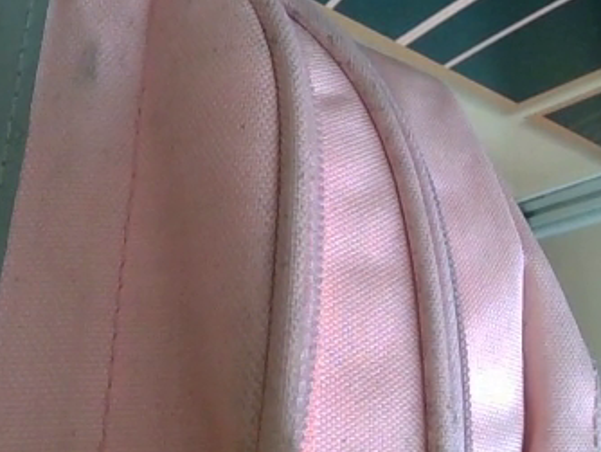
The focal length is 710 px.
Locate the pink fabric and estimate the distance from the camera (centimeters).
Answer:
[220,182], 11.9 centimeters

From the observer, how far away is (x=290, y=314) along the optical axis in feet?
0.327

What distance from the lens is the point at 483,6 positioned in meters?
0.450

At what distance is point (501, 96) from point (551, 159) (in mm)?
188

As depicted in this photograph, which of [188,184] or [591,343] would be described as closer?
[188,184]

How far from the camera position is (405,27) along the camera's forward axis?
1.517ft

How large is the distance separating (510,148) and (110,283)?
622 millimetres

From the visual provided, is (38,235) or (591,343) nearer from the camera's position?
(38,235)

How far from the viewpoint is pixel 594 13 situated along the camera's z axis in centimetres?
47.5

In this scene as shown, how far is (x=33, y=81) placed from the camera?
5.12 inches

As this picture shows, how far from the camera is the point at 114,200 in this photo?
13.0 cm

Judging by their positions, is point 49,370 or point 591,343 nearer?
point 49,370

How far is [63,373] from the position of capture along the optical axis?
0.395 ft

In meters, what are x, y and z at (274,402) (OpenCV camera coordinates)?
(-0.004, 0.024, 0.094)

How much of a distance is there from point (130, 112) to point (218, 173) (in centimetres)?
2.6

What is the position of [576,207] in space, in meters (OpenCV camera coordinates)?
(0.313, -0.020, 0.831)

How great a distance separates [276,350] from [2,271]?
0.183 ft

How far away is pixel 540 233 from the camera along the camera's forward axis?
86.5 cm
